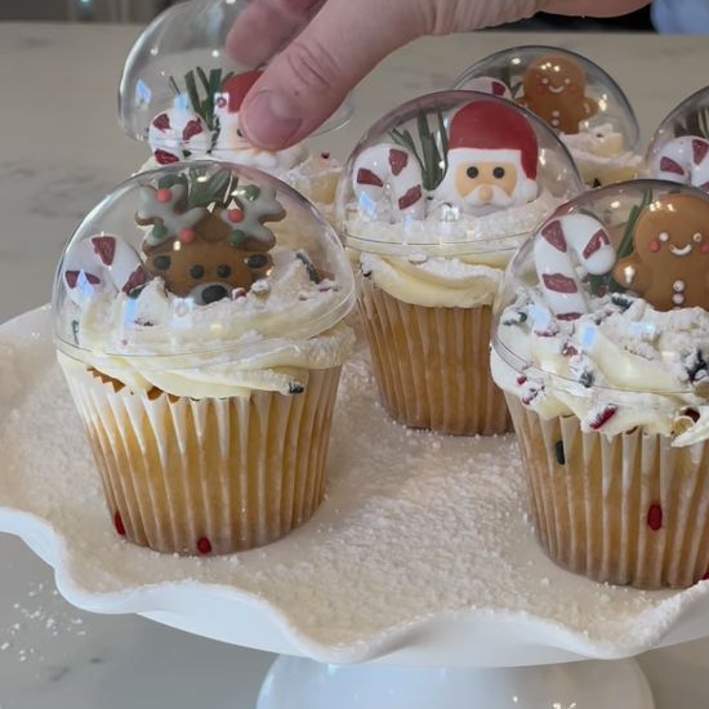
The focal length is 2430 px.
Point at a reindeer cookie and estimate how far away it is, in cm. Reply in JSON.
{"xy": [208, 235], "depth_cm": 55.6}
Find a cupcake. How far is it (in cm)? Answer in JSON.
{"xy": [650, 379], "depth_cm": 52.4}
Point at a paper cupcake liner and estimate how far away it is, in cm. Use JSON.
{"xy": [640, 499], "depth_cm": 53.9}
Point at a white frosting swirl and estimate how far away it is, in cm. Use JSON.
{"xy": [664, 365], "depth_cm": 52.5}
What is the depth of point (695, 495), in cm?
53.6
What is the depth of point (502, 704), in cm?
55.3
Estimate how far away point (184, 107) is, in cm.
67.8
